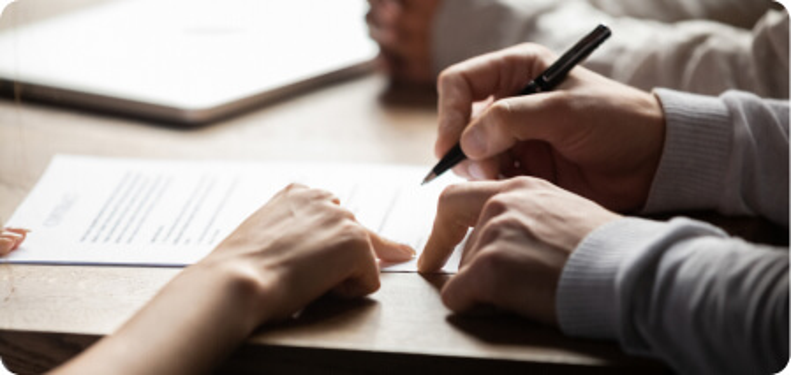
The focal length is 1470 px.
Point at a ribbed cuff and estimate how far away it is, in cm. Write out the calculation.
Position in the image: (599, 279)
Endpoints: (573, 335), (626, 219)
Size in pixels = √((626 − 573)² + (335 − 219)²) = 128 px
True size ≈ 6.4 cm
Distance from the camera = focal length × true size ÷ size in pixels = 1470 × 6.4 ÷ 128 = 73.5 cm
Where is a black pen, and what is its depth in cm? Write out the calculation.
Position in the image: (536, 88)
Endpoints: (421, 183), (608, 29)
Size in pixels = √((608 − 421)² + (183 − 29)²) = 242 px
True size ≈ 15.0 cm
Distance from the camera = focal length × true size ÷ size in pixels = 1470 × 15.0 ÷ 242 = 91.1 cm
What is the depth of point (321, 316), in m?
0.769
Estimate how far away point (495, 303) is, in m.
0.752
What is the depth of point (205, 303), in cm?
73.4
